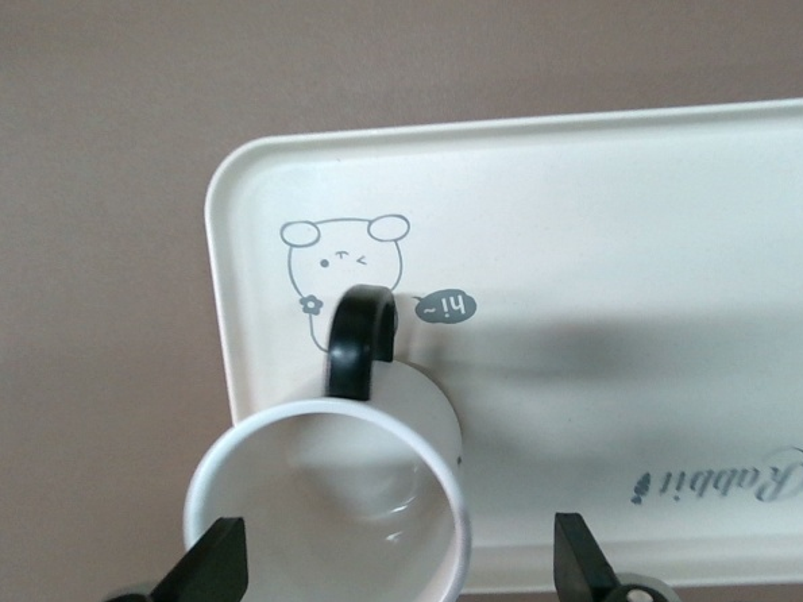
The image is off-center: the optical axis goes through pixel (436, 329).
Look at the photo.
**In centimeters, what are the coordinates of the cup in a camera-aligned frame (x right, y down, z forward) whose origin is the gripper's fingertip point?**
(-3.6, 1.1, 9.0)

